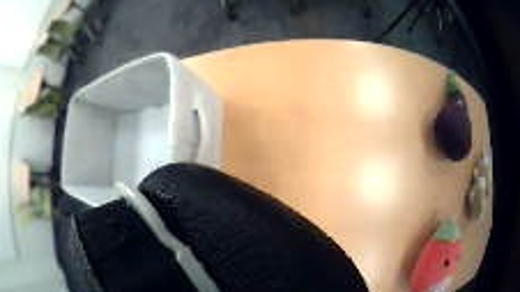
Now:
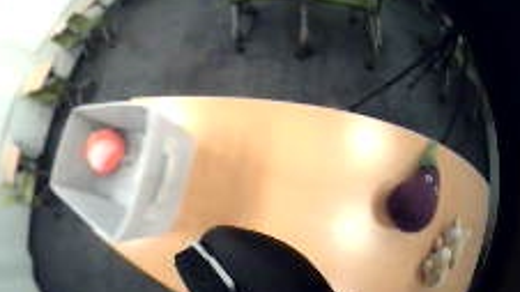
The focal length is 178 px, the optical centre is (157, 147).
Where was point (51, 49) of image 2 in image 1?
[39, 60]
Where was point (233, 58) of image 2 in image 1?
[228, 26]
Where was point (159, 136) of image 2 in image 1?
[186, 88]
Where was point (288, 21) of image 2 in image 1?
out of view
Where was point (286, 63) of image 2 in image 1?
[283, 22]
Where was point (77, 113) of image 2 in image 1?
[77, 100]
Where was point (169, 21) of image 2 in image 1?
[152, 6]
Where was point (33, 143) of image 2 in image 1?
[40, 158]
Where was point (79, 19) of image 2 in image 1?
[59, 25]
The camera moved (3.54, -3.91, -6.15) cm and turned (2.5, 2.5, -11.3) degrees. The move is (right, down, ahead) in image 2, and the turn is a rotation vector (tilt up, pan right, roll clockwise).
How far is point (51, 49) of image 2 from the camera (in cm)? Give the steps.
Same point in image 1: (39, 60)
Lens distortion: too large to triangulate
Estimated depth ≈ 241.3 cm
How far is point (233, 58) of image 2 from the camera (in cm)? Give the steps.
Same point in image 1: (228, 26)
Lens distortion: too large to triangulate
Estimated depth ≈ 125.3 cm
